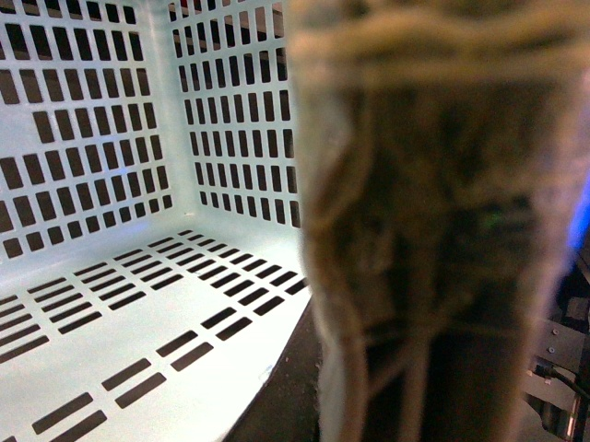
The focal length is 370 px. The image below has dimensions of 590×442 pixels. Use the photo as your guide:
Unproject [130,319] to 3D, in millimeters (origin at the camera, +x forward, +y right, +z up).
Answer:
(253, -113, -65)

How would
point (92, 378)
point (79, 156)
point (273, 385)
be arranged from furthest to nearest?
point (79, 156), point (92, 378), point (273, 385)

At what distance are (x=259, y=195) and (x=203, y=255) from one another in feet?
0.243

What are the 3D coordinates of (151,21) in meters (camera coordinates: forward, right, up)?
(0.305, -0.120, 0.171)

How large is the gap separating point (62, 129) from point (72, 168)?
0.100 ft

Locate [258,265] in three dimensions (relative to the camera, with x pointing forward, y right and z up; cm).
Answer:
(31.6, -3.1, -3.4)

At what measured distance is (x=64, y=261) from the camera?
1.010 feet

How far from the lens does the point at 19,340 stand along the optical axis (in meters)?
0.234

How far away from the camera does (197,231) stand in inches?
14.59

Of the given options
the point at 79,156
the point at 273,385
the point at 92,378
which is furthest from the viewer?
the point at 79,156

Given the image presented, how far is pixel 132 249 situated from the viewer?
33.8cm

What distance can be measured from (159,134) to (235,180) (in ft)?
0.278

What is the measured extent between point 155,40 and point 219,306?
231 millimetres

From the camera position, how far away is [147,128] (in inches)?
13.29

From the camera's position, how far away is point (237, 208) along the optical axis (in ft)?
1.157

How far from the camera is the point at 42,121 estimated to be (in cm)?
26.9

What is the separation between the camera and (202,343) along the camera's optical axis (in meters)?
0.229

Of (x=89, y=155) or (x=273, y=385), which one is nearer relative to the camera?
(x=273, y=385)

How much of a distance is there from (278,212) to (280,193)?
17mm

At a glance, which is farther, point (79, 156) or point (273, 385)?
point (79, 156)

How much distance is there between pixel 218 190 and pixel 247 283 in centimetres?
11.2

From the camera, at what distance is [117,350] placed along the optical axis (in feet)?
0.746

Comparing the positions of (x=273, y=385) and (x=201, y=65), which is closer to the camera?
(x=273, y=385)
